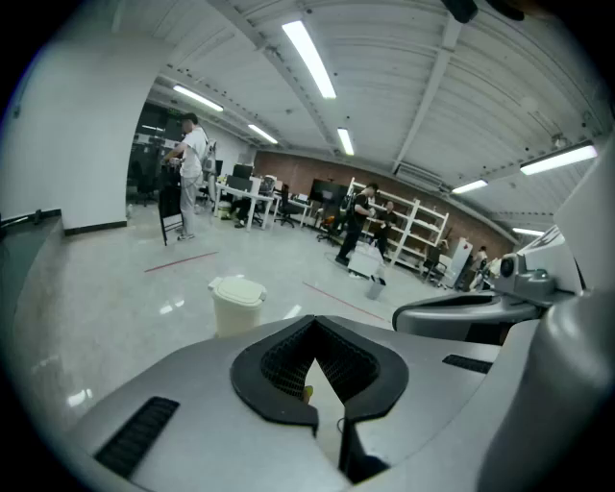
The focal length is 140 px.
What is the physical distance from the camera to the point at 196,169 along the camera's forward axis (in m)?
1.280

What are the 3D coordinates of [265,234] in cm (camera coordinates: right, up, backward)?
(-75.7, 19.6, -244.1)

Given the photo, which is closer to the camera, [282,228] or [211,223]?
[211,223]

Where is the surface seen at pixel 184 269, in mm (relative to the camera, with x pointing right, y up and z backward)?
(-1149, -215, -1093)

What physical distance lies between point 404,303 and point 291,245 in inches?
75.95

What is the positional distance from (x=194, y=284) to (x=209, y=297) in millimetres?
192

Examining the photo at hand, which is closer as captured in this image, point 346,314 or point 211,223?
point 346,314

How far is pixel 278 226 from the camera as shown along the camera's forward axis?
3.115m

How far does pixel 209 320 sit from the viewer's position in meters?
0.808

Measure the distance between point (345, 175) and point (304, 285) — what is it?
3.645 m

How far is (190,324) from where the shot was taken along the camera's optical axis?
71.8 cm

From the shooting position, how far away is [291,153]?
4265 mm

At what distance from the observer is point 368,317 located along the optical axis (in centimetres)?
134.8

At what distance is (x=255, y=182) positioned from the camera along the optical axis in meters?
2.251

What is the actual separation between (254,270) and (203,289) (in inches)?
21.99

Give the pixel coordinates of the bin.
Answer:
[235, 303]

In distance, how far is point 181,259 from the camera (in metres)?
1.171

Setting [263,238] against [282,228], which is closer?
[263,238]
